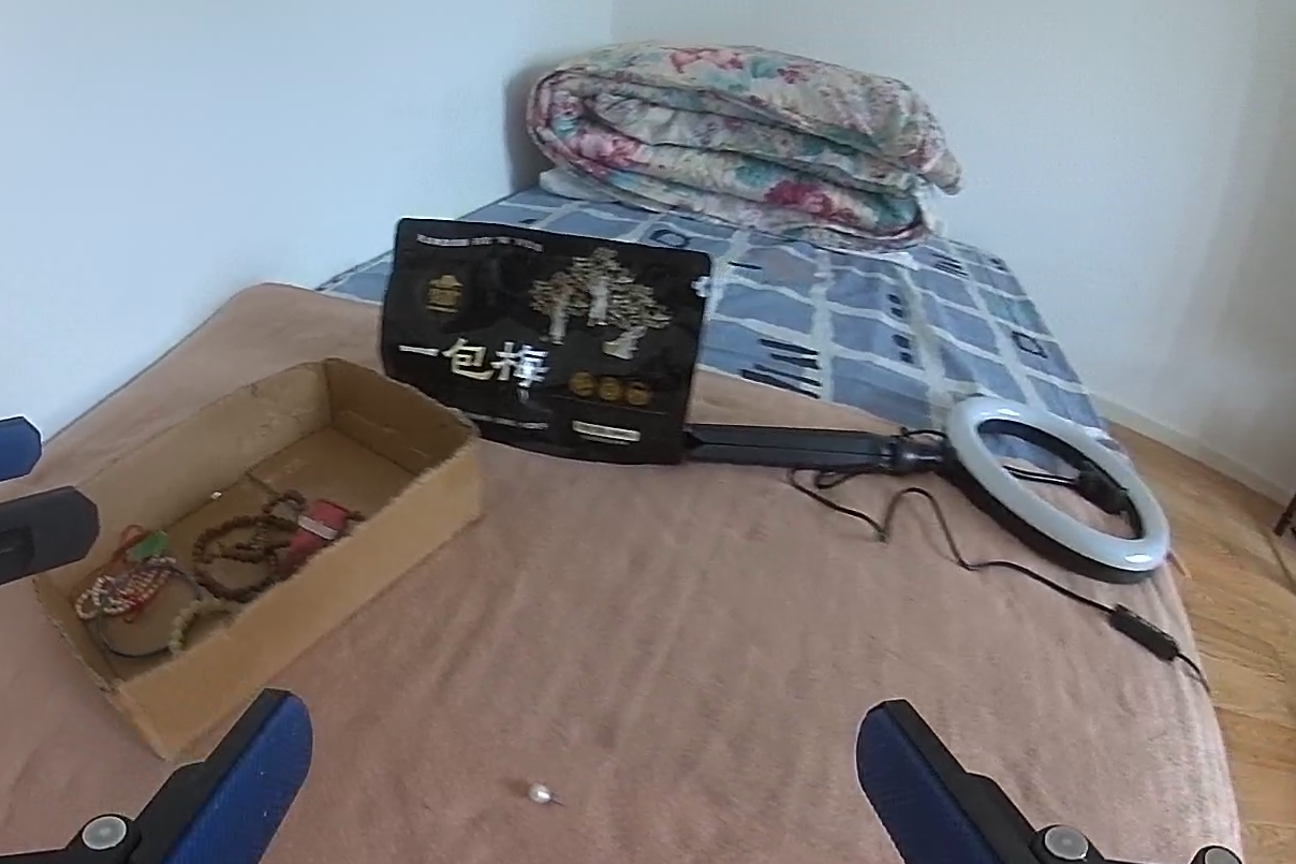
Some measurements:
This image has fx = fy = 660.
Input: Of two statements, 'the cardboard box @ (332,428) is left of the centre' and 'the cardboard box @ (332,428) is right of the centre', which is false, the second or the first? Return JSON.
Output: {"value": "the second"}
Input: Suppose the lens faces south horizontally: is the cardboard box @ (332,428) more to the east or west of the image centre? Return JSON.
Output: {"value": "east"}
